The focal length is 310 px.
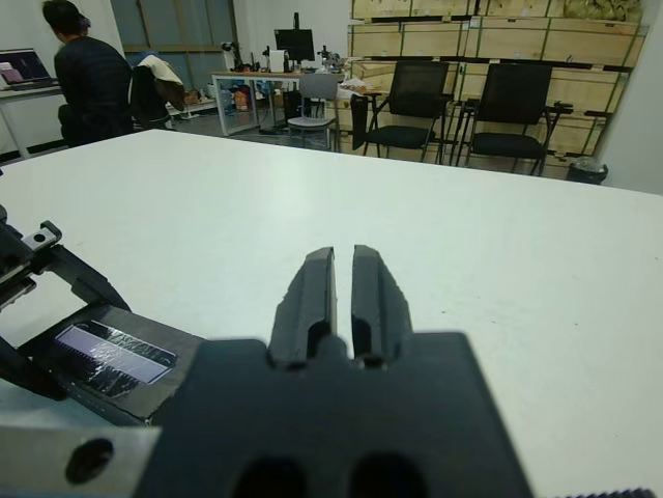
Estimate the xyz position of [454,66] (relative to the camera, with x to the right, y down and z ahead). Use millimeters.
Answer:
(915, -1623, 2495)

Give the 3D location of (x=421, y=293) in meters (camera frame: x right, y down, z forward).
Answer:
(0.068, 0.023, 0.264)

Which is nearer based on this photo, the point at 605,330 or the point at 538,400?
the point at 538,400

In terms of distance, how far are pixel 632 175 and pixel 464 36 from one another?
1588 mm

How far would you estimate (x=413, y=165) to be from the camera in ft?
1.821

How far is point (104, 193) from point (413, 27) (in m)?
3.061

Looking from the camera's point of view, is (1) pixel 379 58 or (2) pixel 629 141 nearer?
(2) pixel 629 141

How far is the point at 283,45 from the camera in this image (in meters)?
3.684

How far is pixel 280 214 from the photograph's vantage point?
0.392 m

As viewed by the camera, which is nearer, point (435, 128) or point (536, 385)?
point (536, 385)

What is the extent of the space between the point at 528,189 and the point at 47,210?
0.683m

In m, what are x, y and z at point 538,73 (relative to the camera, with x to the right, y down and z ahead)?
(1.359, -1.336, 2.103)

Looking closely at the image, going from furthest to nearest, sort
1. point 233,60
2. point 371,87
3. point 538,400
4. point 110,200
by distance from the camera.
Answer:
point 233,60 → point 371,87 → point 110,200 → point 538,400

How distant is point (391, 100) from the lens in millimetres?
2525

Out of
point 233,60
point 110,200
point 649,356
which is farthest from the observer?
point 233,60

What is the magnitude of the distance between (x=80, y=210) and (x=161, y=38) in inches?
201.14

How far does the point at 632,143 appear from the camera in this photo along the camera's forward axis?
196.6cm

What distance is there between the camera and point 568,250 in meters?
0.320

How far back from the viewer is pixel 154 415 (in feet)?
0.498

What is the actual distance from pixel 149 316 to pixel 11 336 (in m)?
0.099

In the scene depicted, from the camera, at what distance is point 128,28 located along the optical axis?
3.703 meters

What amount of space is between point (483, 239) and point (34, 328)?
414 millimetres

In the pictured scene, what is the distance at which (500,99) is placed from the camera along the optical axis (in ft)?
7.290
